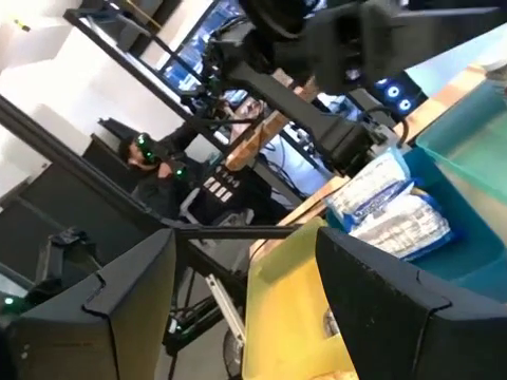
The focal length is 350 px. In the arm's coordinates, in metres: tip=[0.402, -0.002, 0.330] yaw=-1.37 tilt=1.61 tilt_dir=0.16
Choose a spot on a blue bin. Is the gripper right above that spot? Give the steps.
Blue bin: at (479, 244)
Spot straight below the gripper: below the picture
Error right in the picture ~ 0.088 m
Error up in the picture ~ 0.280 m
Picture right, in the arm's axes = (cos(yaw), sin(yaw)) = (cos(-1.37), sin(-1.37)) = (0.199, -0.980)
Picture up, in the arm's axes = (-sin(yaw), cos(yaw)) = (0.980, 0.199)
Move = error right * picture right + error up * picture up = 0.088 * (0.199, -0.980) + 0.280 * (0.980, 0.199) = (0.292, -0.031) m
Target = tip + move = (0.402, -0.002) + (0.292, -0.031) = (0.694, -0.033) m
Distance to move = sqrt(0.292**2 + (-0.031)**2) = 0.294 m
Lined up (within 0.02 m)? 0.294 >= 0.02, so no
